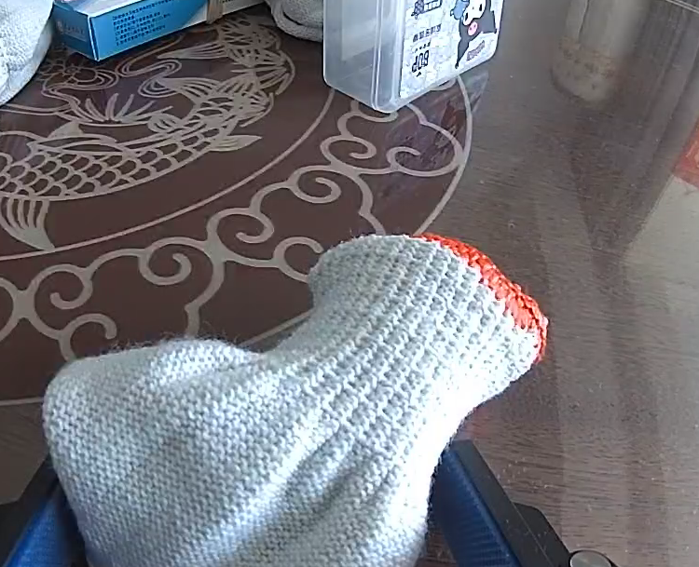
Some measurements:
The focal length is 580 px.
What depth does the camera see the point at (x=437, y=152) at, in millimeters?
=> 204 mm.
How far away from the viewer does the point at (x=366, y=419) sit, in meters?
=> 0.093 m.
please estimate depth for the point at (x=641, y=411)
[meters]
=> 0.144 m.
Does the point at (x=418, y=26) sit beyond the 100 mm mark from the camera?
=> Yep.
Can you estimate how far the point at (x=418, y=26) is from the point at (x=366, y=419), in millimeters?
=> 154 mm.
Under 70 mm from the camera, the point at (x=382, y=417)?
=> Nope.
